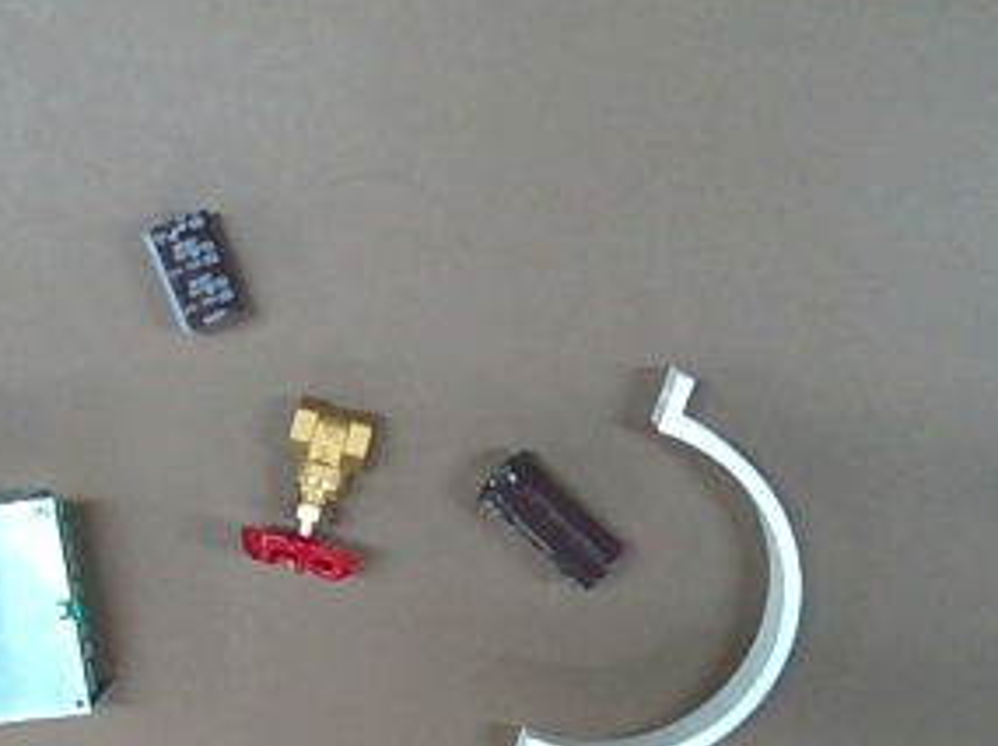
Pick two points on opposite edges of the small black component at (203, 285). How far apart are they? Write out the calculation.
True span ≈ 5.2 cm
Edges: (176, 215), (220, 329)
Span in pixels = √((220 - 176)² + (329 - 215)²) = 122 px
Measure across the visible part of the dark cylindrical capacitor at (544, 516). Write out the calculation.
True span ≈ 6.6 cm
Edges: (495, 467), (604, 576)
Span in pixels = √((604 - 495)² + (576 - 467)²) = 154 px
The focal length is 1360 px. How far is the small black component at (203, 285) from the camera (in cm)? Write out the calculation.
Distance = focal length · true span / span in pixels = 1360 · 5.2 / 122 = 58.0 cm
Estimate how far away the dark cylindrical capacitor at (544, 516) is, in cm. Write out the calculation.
Distance = focal length · true span / span in pixels = 1360 · 6.6 / 154 = 58.3 cm
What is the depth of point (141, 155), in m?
0.590
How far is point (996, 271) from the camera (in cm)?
57.2
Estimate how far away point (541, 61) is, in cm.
57.0
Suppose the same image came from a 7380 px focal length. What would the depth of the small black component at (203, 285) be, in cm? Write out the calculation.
Distance = focal length · true span / span in pixels = 7380 · 5.2 / 122 = 314.6 cm
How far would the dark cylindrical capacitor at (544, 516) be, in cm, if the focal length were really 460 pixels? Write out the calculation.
Distance = focal length · true span / span in pixels = 460 · 6.6 / 154 = 19.7 cm
